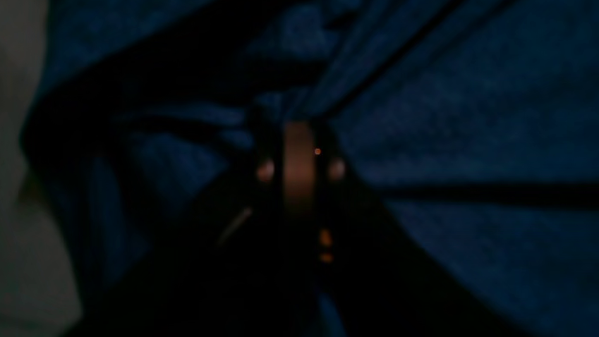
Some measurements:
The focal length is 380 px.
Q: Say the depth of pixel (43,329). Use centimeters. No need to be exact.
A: 13
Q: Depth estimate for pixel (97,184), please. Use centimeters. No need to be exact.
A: 12
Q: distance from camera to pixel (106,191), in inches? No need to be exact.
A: 5
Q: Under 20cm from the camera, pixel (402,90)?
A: Yes
